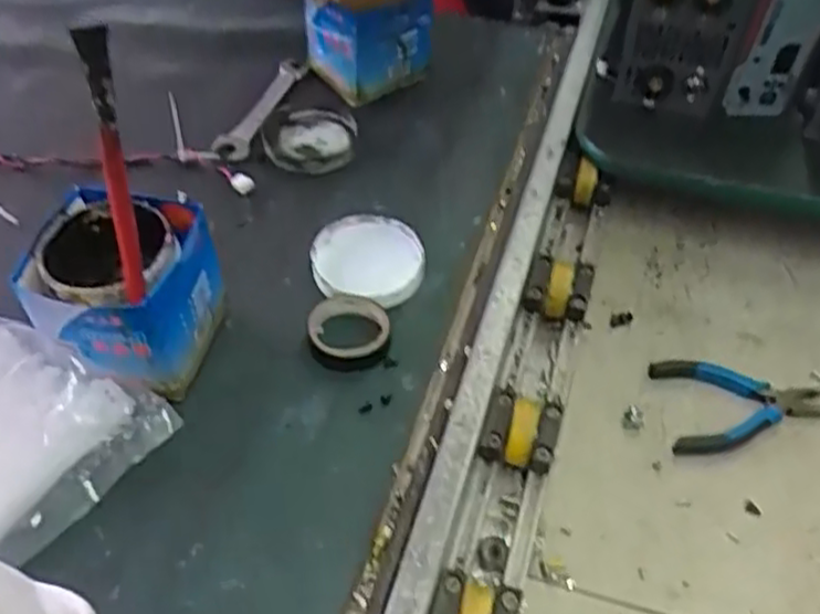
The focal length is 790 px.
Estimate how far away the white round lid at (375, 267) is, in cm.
61.3
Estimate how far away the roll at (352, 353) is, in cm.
56.8
